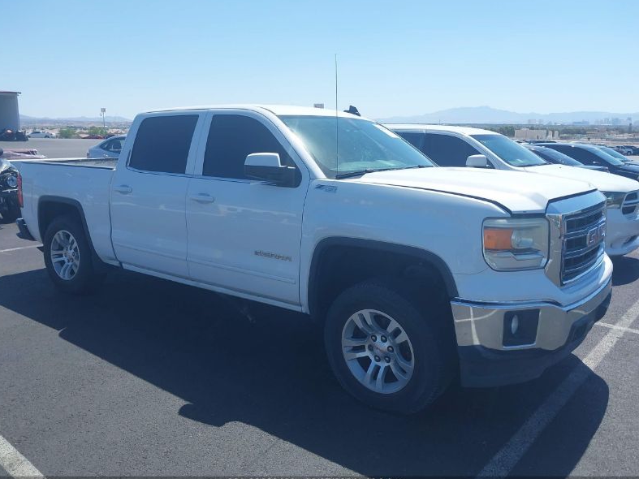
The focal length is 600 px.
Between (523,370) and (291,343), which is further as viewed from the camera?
(291,343)

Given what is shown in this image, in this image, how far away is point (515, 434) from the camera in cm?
380

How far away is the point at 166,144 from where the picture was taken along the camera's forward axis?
559 cm

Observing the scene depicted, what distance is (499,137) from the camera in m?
9.52

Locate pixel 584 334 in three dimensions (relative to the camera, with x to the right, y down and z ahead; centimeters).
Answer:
(174, 62, 398)

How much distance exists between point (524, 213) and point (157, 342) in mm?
3325

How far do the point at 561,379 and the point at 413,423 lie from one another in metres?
1.38

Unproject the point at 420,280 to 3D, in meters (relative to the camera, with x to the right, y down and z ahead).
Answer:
(0.69, 0.28, 4.12)

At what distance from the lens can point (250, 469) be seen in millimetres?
3402

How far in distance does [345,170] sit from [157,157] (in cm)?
201

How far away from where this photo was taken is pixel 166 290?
22.9 ft

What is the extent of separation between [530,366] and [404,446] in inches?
35.6

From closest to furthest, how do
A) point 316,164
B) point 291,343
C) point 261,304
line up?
1. point 316,164
2. point 291,343
3. point 261,304

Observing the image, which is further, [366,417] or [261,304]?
[261,304]

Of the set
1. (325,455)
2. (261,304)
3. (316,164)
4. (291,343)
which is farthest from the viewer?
(261,304)

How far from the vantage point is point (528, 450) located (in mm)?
3611

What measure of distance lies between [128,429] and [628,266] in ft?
23.4

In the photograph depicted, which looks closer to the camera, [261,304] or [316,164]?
[316,164]

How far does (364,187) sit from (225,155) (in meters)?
1.52

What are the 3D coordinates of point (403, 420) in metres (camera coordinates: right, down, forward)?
(0.56, 1.20, 4.00)

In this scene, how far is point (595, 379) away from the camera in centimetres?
458

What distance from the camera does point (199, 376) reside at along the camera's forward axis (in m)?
4.63

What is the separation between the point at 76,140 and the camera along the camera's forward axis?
5606 cm
